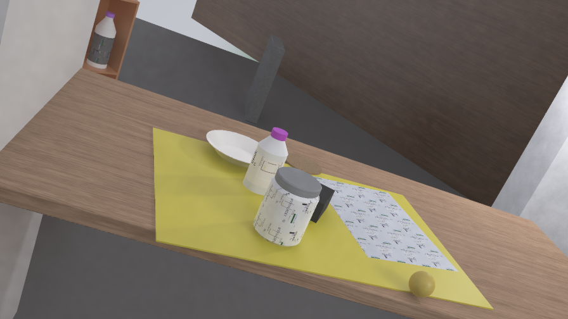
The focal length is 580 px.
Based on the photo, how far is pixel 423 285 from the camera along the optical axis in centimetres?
92.6

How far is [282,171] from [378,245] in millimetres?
272

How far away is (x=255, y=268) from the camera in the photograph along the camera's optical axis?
2.877ft

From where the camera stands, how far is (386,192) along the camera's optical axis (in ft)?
4.409

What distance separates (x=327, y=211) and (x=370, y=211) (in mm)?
127

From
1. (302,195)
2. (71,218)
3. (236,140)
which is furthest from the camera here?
(236,140)

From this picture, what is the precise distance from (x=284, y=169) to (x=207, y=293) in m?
1.174

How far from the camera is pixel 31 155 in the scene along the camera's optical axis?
0.894 metres

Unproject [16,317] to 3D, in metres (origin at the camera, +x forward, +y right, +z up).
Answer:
(1.571, -0.727, -0.429)

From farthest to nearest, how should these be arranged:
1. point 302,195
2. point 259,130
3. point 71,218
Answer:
point 259,130 → point 302,195 → point 71,218

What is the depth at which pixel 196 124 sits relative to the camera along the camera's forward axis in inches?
50.59

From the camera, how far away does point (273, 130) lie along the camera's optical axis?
1050 mm

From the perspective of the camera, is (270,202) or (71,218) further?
(270,202)

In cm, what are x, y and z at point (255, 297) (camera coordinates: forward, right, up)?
(207.4, -10.1, -49.4)

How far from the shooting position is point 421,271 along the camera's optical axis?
943 millimetres

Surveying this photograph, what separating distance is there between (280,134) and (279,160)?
0.048 meters

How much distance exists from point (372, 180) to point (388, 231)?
0.265 m

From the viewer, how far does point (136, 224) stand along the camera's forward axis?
833mm

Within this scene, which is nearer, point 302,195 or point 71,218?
point 71,218

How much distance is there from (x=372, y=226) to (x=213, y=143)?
0.361 m

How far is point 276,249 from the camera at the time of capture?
914mm

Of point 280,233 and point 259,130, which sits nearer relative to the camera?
point 280,233

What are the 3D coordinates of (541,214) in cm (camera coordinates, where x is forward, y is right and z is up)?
(197.3, 87.9, -18.9)
